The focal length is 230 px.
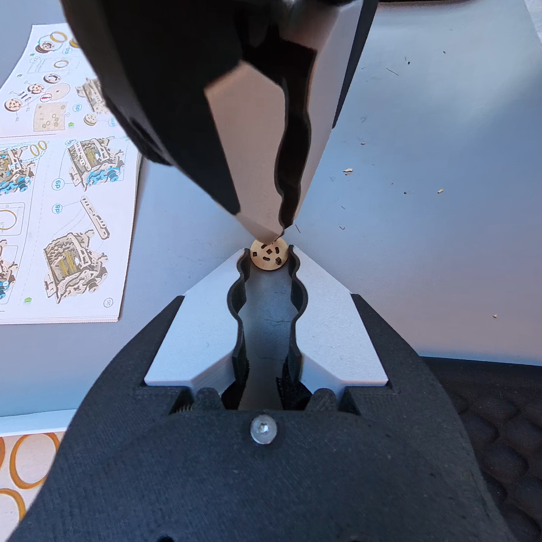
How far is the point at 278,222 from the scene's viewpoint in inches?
4.50

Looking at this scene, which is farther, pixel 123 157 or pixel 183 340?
pixel 123 157

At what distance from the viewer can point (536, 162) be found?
16.5 centimetres

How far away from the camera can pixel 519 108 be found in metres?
0.179

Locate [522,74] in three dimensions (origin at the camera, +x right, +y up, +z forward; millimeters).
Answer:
(208, 163, 188)

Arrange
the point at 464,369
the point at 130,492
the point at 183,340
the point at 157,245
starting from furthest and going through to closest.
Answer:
the point at 157,245, the point at 464,369, the point at 183,340, the point at 130,492

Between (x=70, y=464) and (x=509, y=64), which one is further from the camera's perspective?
(x=509, y=64)

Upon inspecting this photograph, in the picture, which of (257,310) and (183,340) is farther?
(257,310)

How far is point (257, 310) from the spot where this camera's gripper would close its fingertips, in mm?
41

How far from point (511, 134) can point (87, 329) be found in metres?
0.334

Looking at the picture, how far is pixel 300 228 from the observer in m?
0.161

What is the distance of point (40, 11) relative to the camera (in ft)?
0.803

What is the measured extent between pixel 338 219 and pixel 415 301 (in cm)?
7.3

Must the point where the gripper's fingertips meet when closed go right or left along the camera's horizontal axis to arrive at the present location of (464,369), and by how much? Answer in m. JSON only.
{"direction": "right", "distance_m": 0.100}

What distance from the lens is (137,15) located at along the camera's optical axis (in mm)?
33

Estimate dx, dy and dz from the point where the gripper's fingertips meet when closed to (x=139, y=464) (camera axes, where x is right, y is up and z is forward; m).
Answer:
(-0.026, -0.053, -0.108)

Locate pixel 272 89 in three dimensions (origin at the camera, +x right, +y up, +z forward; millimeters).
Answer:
(0, 48, 61)

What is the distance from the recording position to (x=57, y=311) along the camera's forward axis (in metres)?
0.151

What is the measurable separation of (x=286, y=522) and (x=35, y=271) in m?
0.212

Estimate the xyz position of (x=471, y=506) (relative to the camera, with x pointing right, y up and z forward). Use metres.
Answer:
(0.038, -0.044, 0.043)

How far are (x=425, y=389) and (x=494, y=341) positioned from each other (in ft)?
0.379

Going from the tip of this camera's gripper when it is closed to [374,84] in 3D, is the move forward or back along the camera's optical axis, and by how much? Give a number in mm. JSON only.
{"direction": "forward", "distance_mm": 41}

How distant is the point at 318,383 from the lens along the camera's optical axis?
6.8cm

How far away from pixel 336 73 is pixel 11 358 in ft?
0.770

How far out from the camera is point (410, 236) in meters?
0.155

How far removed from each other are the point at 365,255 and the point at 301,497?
13.6cm

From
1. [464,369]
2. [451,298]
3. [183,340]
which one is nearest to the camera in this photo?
[183,340]
